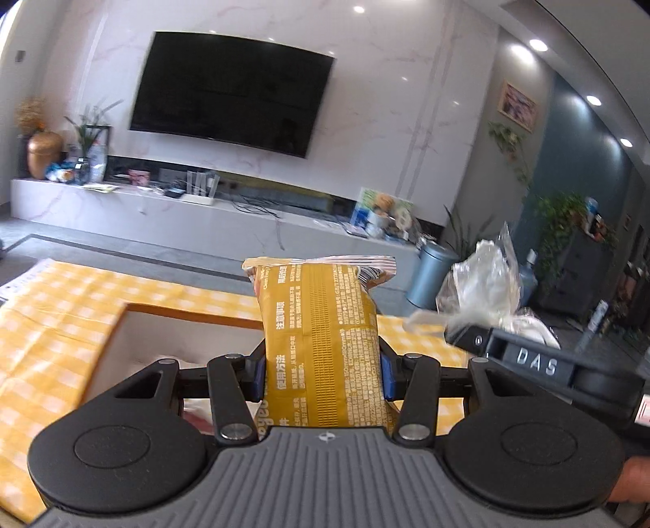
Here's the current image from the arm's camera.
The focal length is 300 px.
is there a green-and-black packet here No
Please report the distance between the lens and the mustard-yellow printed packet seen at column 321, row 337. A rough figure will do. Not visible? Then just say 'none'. 11 cm
